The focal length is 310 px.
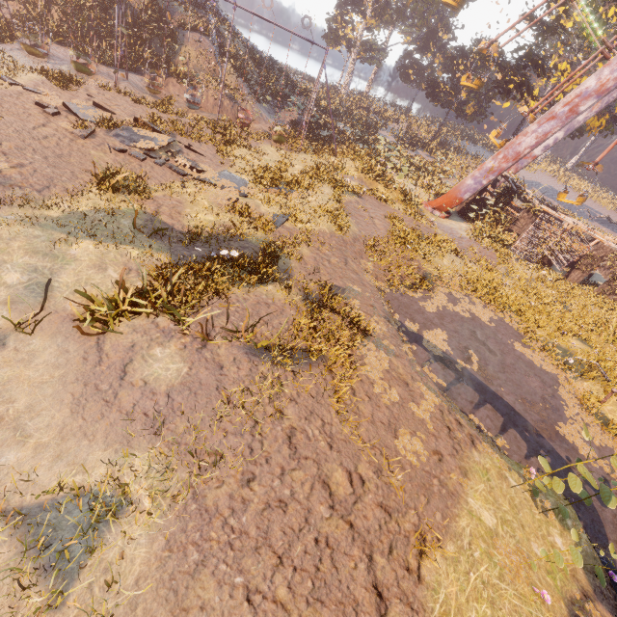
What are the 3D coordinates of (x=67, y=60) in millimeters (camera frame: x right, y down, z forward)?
(-15399, -15830, 19672)

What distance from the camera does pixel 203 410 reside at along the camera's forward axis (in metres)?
5.93

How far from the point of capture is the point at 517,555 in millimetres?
6078

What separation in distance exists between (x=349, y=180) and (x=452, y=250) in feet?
25.2

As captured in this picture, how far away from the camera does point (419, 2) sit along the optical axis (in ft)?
146

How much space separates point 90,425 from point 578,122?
3321 centimetres

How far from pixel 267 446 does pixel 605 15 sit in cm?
3926

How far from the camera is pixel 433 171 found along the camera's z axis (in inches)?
1219

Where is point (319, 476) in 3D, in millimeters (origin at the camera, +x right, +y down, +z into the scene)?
(208, 3159, 5793)

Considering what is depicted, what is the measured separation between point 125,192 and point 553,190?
5599 centimetres

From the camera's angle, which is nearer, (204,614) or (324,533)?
(204,614)

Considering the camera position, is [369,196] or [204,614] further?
[369,196]

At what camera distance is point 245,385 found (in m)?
6.65

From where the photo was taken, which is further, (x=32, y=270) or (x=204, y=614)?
(x=32, y=270)

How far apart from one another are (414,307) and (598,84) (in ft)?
56.5

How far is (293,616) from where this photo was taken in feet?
14.1

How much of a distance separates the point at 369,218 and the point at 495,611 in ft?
51.1

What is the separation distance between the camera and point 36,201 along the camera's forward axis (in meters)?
8.55

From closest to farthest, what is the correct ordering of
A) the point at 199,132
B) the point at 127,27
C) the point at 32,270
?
the point at 32,270 → the point at 199,132 → the point at 127,27

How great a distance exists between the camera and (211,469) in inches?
206

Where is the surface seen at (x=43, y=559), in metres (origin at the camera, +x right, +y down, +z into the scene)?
(-3.32, 3.15, 3.87)

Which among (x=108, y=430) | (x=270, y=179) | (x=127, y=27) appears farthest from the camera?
(x=127, y=27)

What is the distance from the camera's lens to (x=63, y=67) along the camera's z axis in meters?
18.3
